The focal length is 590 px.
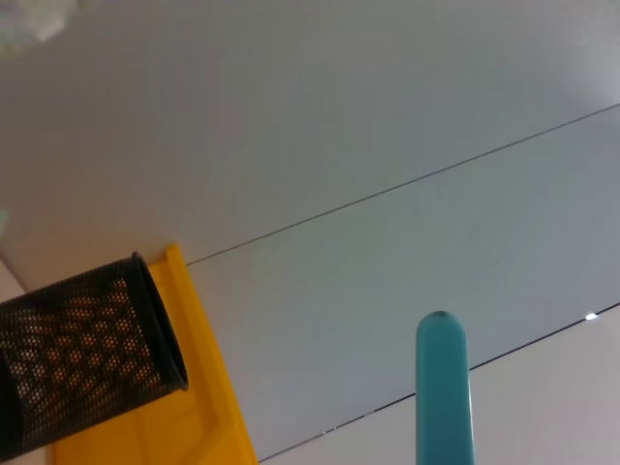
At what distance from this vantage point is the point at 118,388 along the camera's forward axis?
0.298 metres

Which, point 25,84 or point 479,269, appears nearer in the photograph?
point 25,84

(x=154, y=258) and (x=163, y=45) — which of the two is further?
(x=154, y=258)

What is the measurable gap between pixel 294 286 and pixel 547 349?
47.4 centimetres

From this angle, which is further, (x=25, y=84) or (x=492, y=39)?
(x=492, y=39)

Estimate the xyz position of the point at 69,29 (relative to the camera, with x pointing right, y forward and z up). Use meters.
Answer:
(-0.140, 0.357, 0.123)

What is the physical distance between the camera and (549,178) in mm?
637

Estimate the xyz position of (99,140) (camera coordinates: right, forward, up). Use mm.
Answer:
(-142, 413, 65)

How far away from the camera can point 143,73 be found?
39.2 cm

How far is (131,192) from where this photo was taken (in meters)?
0.451

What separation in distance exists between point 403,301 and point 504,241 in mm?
134

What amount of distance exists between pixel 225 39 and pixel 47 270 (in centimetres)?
23.2

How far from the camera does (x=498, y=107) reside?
537mm

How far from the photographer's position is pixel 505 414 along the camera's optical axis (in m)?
0.818

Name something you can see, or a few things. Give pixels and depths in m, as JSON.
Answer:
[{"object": "pen holder", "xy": [88, 357], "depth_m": 0.293}]

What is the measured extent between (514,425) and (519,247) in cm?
26.7

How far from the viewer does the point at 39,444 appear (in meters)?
0.305

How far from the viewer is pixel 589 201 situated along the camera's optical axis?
0.693 metres
